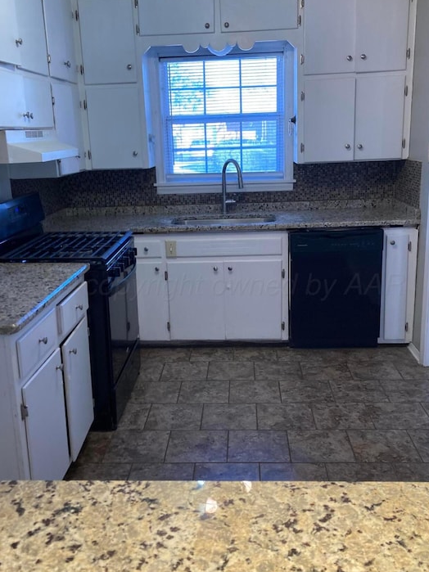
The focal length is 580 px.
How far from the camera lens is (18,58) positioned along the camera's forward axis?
2.87 m

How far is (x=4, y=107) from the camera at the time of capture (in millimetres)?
2646

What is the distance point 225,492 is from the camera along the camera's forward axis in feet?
3.08

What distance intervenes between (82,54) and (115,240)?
1530mm

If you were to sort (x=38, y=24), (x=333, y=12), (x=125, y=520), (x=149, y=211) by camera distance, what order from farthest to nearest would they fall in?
1. (x=149, y=211)
2. (x=333, y=12)
3. (x=38, y=24)
4. (x=125, y=520)

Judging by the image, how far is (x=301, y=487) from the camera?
0.96 m

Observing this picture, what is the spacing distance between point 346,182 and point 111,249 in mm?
2135

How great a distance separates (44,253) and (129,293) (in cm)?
62

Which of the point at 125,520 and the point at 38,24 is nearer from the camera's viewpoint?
the point at 125,520

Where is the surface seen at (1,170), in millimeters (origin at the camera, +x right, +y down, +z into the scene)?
(-1286, -696, 3431)

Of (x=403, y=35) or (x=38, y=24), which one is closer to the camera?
(x=38, y=24)

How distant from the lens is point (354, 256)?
392cm

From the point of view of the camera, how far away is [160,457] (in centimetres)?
282

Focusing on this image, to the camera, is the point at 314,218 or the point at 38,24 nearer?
the point at 38,24

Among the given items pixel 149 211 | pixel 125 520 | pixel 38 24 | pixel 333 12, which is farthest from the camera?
pixel 149 211

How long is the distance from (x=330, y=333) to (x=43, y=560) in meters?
3.46

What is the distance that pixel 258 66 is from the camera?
435 cm

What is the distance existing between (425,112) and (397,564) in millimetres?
3472

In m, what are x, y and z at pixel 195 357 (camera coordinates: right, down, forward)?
(-0.14, 0.50, 4.06)

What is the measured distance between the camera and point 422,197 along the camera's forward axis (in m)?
3.81

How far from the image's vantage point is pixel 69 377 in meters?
2.55

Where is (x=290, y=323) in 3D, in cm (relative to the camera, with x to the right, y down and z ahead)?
(54, 27, 410)

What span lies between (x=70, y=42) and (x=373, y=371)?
2999 mm
